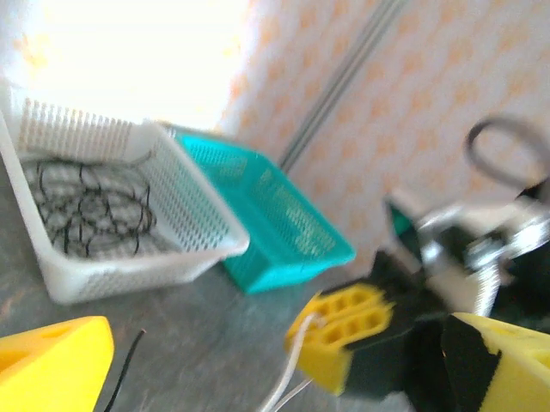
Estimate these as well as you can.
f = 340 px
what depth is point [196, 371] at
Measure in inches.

about 15.7 in

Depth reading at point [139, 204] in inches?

about 22.2 in

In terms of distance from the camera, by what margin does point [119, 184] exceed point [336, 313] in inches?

about 14.8 in

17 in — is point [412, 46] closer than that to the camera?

nope

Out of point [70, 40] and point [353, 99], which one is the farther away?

point [353, 99]

